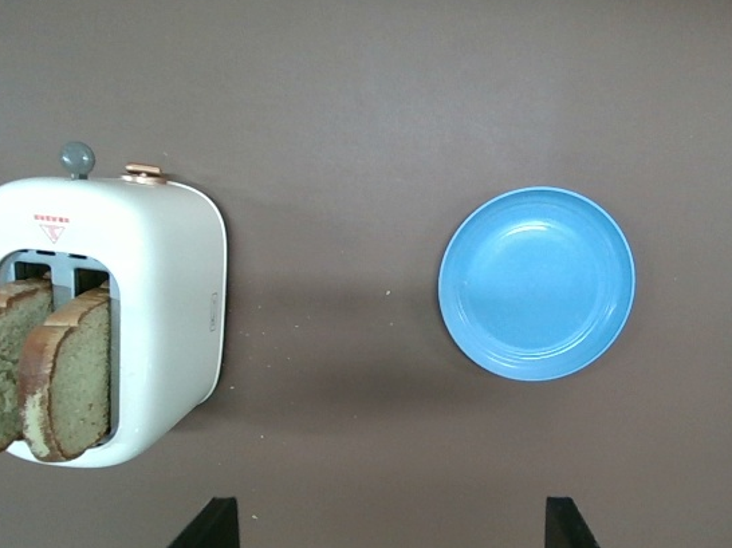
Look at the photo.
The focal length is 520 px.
(1) Would moving the gripper left take it away from the white toaster?
Options: Yes | No
Solution: No
(2) Seen in the photo, is the white toaster positioned left or right of the blue plate near <535, 284>?
Options: left | right
Solution: left
(3) In which vertical direction, as seen in the image, should the gripper move to get closer to the blue plate near <535, 284>?
Options: down | up
Solution: up
